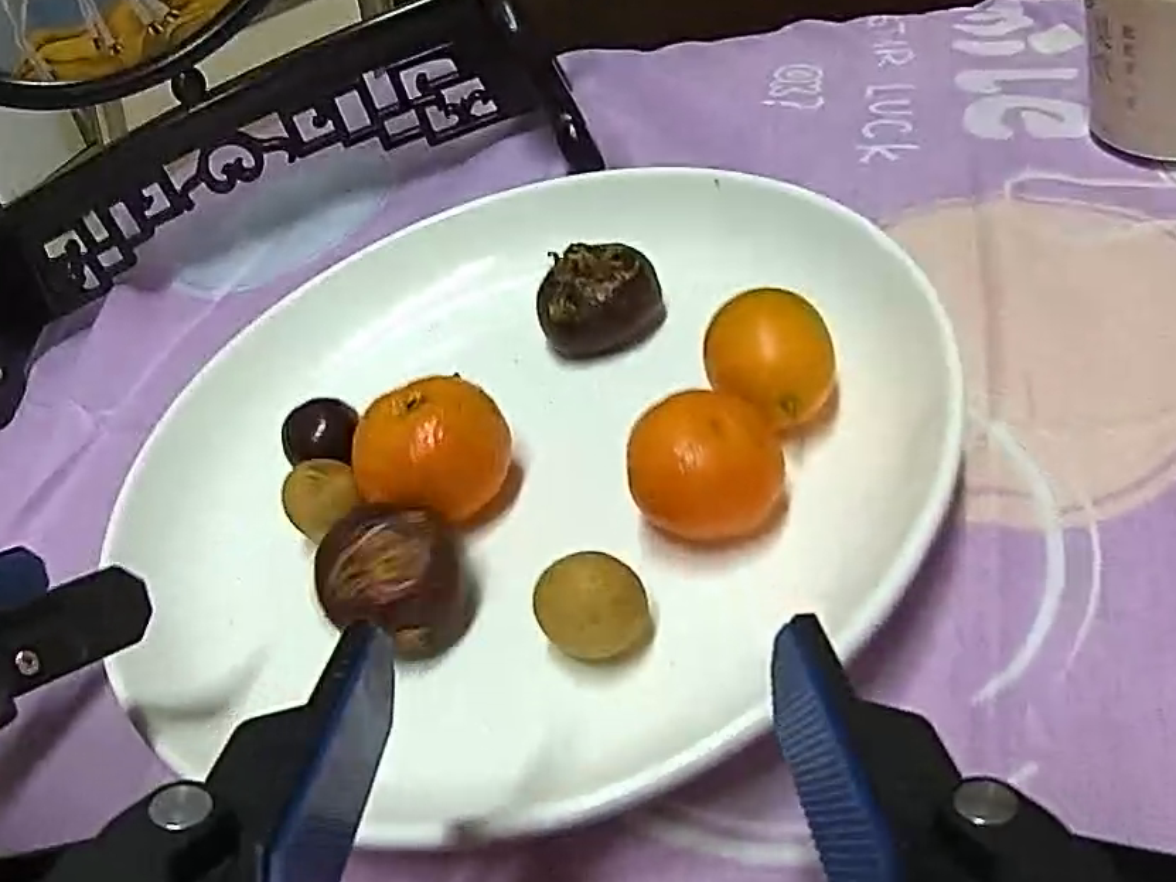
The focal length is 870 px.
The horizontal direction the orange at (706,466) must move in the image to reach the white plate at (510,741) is left.
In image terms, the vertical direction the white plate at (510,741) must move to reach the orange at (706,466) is up.
